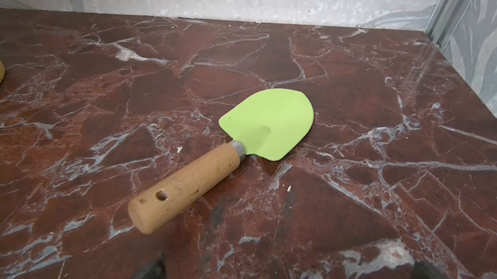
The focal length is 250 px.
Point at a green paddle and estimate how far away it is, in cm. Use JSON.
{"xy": [268, 123], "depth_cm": 24.2}
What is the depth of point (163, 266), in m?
0.161
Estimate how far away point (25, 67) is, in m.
0.277
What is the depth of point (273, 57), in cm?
33.2
